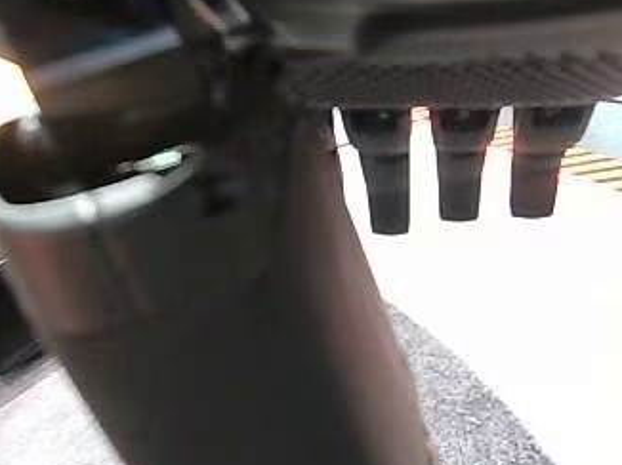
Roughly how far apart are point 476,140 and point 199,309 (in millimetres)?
84

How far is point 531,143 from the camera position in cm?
11.6

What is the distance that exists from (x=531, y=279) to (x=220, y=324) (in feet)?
3.08

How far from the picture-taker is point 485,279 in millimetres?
960

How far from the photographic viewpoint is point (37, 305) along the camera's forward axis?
0.05 meters

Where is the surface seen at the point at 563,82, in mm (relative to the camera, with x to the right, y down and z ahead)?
(27, -16, 59)

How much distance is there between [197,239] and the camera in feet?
0.15

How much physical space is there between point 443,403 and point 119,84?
75.3 centimetres

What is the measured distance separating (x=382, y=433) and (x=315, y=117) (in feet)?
0.11

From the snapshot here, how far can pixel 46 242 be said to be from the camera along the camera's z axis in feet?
0.15

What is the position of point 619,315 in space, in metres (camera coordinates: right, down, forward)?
(0.434, 0.116, 0.754)

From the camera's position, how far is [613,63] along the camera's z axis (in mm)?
54

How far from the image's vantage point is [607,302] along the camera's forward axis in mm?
789

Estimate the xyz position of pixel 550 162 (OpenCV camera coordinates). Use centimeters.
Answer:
(5.3, -1.6, 12.3)

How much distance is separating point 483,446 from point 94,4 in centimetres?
69.1

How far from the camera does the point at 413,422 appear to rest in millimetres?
67

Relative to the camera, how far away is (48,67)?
0.175ft
